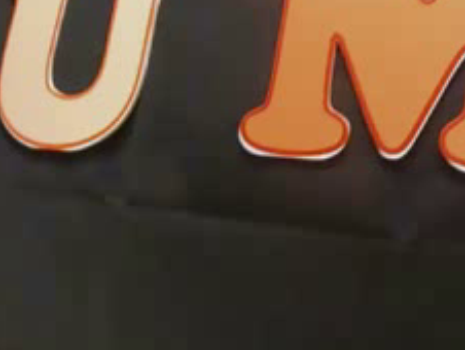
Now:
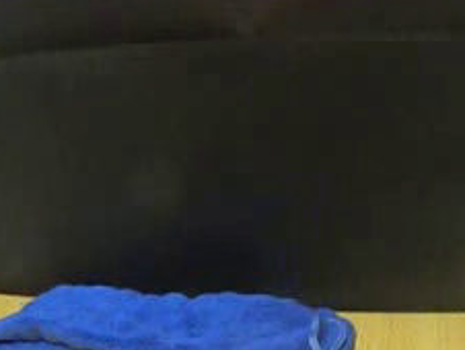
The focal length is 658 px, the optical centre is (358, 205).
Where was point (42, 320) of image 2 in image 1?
out of view
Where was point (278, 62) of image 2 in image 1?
[431, 262]
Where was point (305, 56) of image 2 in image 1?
[459, 260]
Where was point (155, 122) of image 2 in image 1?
[294, 299]
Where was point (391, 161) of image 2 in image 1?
out of view
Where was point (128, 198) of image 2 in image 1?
out of view
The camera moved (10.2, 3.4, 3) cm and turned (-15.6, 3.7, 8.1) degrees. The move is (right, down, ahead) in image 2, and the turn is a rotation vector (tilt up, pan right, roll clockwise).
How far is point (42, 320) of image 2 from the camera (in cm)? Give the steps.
In image 1: out of view, so can't triangulate
Estimated depth ≈ 58.1 cm
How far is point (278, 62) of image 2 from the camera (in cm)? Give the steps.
In image 1: (431, 262)
Lens distortion: too large to triangulate
Estimated depth ≈ 60.5 cm
